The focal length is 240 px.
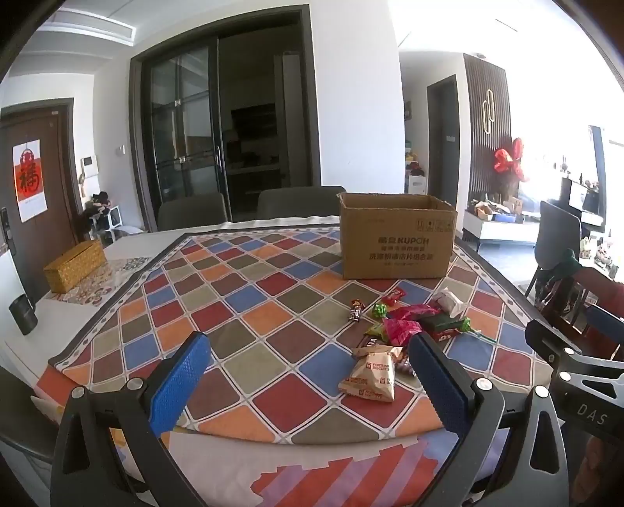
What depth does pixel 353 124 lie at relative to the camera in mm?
1369

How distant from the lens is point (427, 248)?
427 millimetres

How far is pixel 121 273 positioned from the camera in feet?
1.90

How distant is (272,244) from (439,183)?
3.51m

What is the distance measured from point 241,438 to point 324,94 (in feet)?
5.55

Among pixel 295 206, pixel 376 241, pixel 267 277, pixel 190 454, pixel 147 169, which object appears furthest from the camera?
pixel 147 169

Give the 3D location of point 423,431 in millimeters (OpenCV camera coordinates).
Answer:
(120, 175, 187)

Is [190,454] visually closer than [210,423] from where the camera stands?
Yes

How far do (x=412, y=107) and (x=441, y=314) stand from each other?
4.32 m

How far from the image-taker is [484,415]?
4.5cm

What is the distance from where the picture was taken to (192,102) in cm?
138.4

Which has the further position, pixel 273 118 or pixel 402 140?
pixel 273 118

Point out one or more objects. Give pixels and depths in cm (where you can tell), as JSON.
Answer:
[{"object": "open cardboard box", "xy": [396, 238], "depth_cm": 42.6}, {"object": "beige biscuit packet", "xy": [371, 376], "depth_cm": 24.1}, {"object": "dark mug", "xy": [23, 320]}, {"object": "checkered tablecloth", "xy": [242, 312], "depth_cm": 40.6}, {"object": "woven yellow box", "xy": [74, 265]}]

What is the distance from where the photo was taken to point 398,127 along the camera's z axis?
1.36m

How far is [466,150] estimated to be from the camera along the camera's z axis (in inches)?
81.43

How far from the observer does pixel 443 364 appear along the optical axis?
73 mm

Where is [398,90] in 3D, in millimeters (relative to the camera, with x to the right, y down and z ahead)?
(606, -1190, 1228)

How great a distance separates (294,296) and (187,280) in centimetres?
27.2
